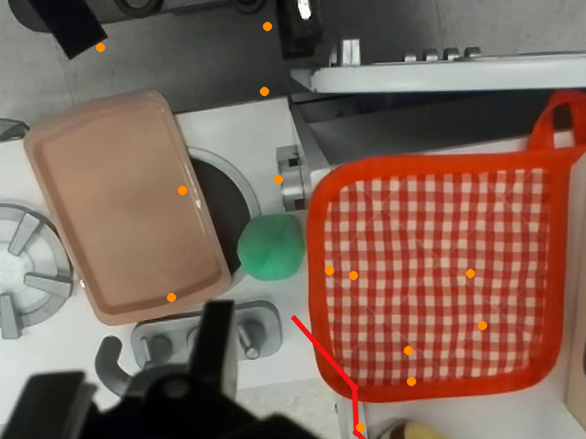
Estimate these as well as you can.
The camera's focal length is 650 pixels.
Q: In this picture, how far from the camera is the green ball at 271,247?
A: From where the picture was taken, the green ball at 271,247 is about 60.5 cm away.
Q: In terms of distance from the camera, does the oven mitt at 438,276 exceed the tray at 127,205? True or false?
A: False
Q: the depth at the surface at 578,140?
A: The camera is separated from the surface at 578,140 by 25.9 cm.
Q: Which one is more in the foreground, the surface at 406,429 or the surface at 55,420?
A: In this photo, of the surface at 406,429 and the surface at 55,420, the one closer to the camera is the surface at 55,420.
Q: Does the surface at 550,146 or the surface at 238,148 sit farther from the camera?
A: Between the surface at 550,146 and the surface at 238,148, the greater distance from the camera belongs to the surface at 238,148.
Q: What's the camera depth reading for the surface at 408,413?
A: The estimated depth of the surface at 408,413 from the camera is 28.8 cm.
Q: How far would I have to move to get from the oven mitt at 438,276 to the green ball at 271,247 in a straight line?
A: Going straight from the oven mitt at 438,276 to the green ball at 271,247 covers 34.3 cm.
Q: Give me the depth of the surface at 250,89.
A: The camera is separated from the surface at 250,89 by 106.4 cm.
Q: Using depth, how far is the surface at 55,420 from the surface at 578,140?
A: The distance from the surface at 55,420 to the surface at 578,140 is 22.9 cm.
